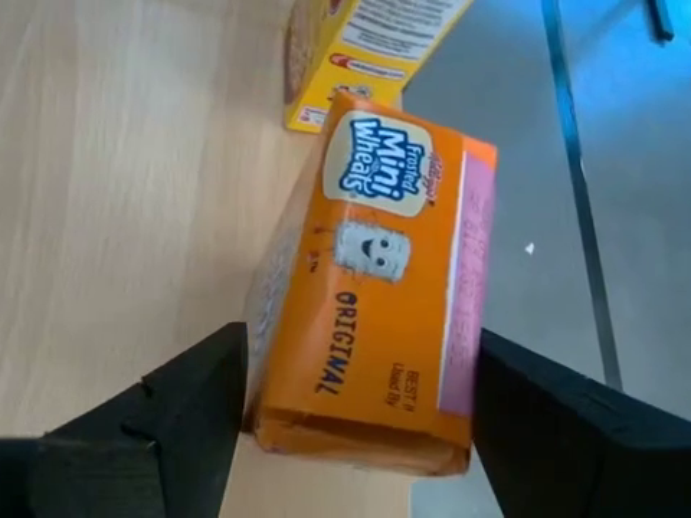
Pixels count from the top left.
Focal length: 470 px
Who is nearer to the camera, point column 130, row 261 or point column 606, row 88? point column 130, row 261
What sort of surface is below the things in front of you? It is a light wood-grain surface, with a grey tiled area beside it.
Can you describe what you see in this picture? A black gripper is holding a small orange box of Frosted Mini Wheats above a light wooden surface, with a yellow box behind it.
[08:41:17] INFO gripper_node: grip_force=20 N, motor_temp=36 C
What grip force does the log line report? 20 N
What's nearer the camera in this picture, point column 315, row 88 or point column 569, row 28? point column 315, row 88
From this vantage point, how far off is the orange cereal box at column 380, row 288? 3.3 inches
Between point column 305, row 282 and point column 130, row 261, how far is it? 5.2 inches
